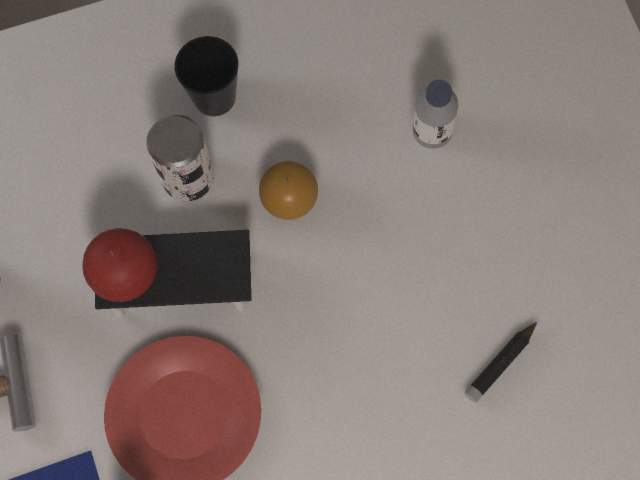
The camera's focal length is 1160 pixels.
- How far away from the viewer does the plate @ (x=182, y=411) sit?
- Roughly 4ft.
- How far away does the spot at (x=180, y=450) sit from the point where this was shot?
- Roughly 4ft.
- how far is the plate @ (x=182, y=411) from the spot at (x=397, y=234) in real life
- Roughly 1ft.
